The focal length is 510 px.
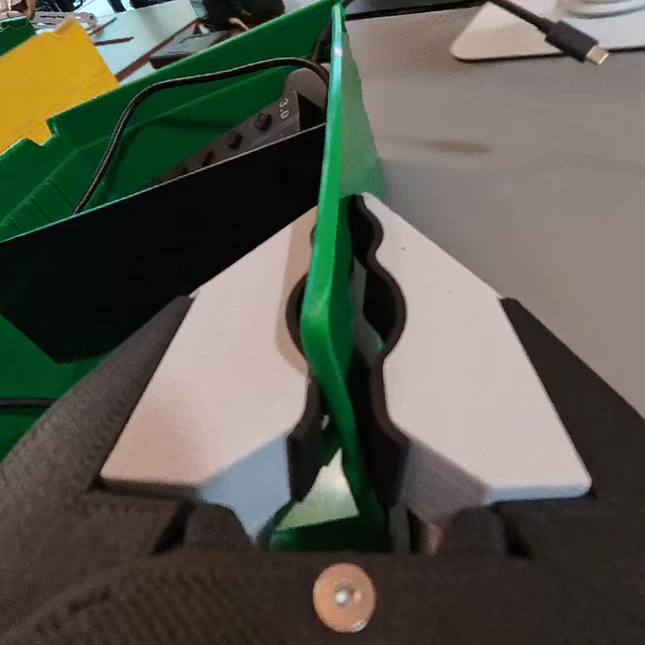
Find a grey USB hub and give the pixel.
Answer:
(240,142)

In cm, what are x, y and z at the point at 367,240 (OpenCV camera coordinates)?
(1.1, -2.0, 11.7)

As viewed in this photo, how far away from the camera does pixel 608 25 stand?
1.025ft

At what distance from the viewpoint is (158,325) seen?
3.56 inches

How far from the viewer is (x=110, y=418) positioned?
0.076 metres

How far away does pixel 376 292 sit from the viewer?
0.104 m

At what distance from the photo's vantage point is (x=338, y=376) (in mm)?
95

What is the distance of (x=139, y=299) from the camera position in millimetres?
247

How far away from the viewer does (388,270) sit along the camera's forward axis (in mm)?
101

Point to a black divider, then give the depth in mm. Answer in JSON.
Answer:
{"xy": [147, 261], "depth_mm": 230}

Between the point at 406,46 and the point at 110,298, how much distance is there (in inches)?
13.58

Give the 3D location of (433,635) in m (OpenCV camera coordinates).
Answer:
(0.010, 0.028, 0.052)

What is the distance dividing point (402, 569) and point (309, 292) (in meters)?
0.050

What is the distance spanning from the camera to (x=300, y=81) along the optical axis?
0.848 feet

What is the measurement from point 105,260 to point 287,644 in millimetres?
207
